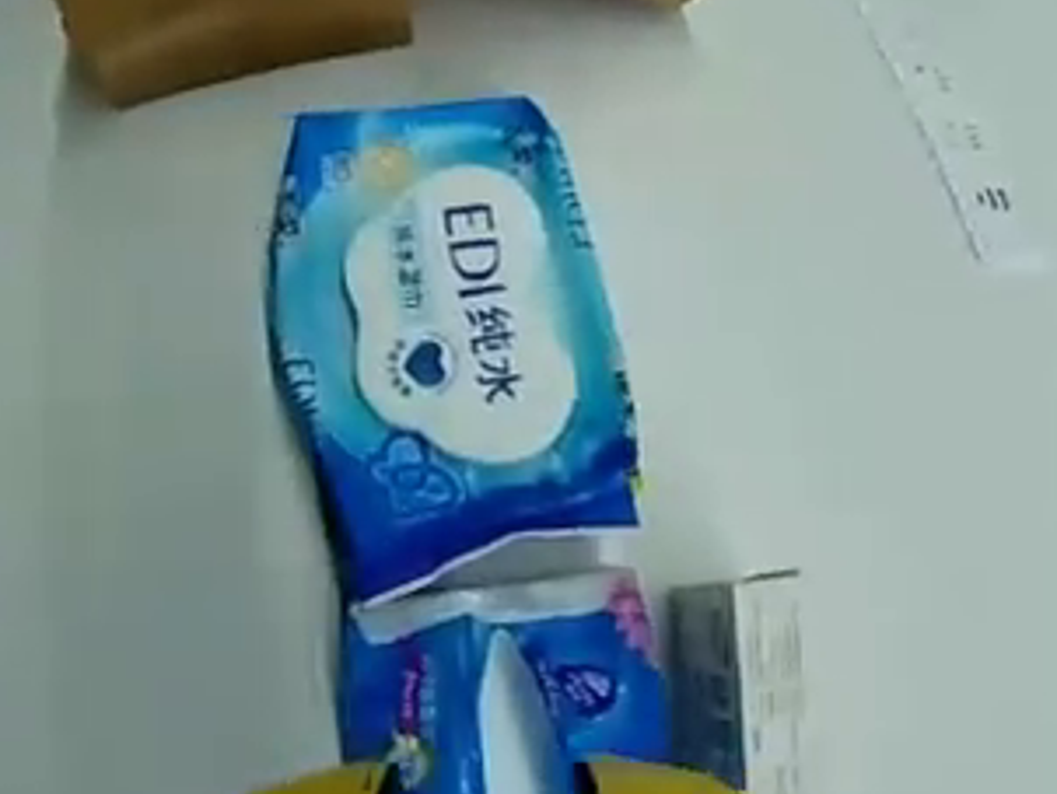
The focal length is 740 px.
To grasp the blue packet located at (449,358), the gripper must open about 116 mm.
Looking through the camera, the brown cardboard shoe box located at (169,15) is about 254 mm away.
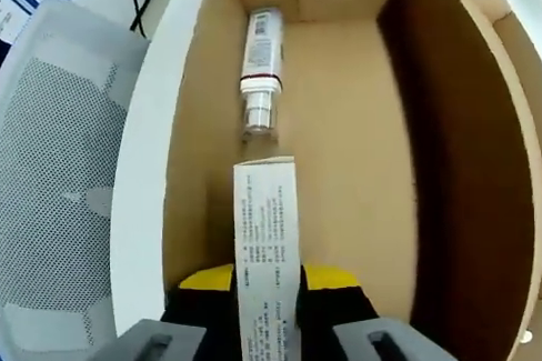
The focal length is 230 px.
To grasp the white printed tube located at (261,84), the gripper must open about 27 mm.
Looking through the camera, the cardboard shoe box located at (409,128) is about 148 mm away.
